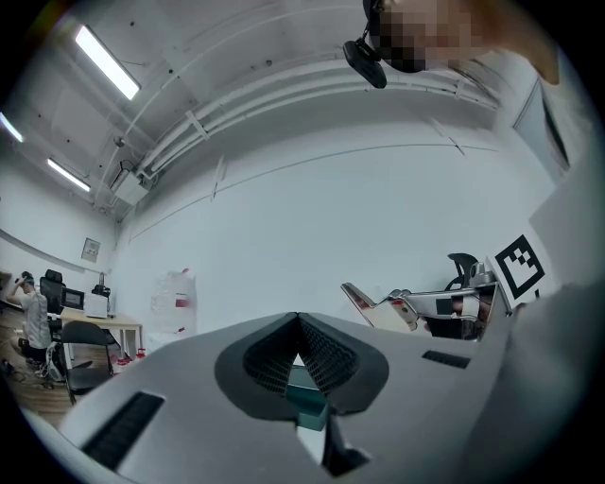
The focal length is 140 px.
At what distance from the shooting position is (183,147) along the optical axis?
1.274 m

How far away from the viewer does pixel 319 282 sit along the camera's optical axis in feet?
2.558

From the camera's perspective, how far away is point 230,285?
914 mm

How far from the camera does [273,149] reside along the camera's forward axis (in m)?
1.364

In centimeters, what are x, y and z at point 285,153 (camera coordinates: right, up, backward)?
(-17.7, 89.0, -129.6)

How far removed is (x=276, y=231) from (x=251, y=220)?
0.800ft

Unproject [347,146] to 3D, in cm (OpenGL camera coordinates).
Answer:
(39.0, 83.9, -107.9)

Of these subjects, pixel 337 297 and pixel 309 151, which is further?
pixel 309 151

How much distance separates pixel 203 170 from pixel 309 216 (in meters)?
1.731

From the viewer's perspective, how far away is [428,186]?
78.9cm

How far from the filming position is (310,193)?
99.7 cm

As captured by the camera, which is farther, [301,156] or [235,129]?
[235,129]

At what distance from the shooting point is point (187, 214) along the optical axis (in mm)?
1361

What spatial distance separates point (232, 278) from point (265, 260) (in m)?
0.287

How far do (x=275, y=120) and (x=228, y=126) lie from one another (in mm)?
727

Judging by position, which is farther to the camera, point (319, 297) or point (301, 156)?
point (301, 156)

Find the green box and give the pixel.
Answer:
(307,400)

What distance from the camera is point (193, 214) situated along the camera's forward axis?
1320 mm
